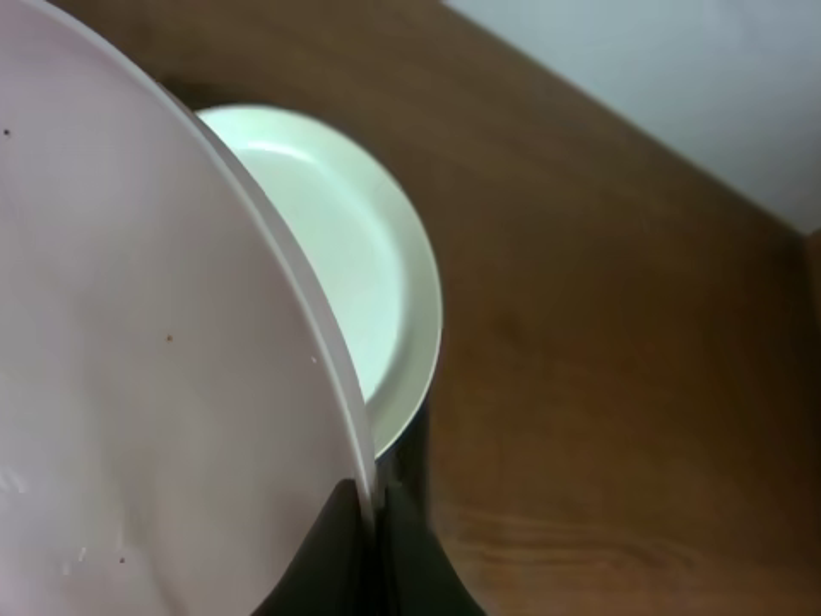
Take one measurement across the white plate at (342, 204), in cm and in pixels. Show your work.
Physical size ≈ 17.1 cm
Edge pixels: (277, 108), (427, 389)
Apparent size = √((427 - 277)² + (389 - 108)²) = 319 px
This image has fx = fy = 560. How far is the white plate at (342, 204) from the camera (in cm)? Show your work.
Depth = focal length × physical size / apparent size = 560 × 17.1 / 319 = 30.0 cm
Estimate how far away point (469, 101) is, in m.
0.436
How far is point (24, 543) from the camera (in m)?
0.134
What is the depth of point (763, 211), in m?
0.705
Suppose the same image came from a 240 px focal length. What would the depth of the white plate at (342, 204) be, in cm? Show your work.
Depth = focal length × physical size / apparent size = 240 × 17.1 / 319 = 12.9 cm
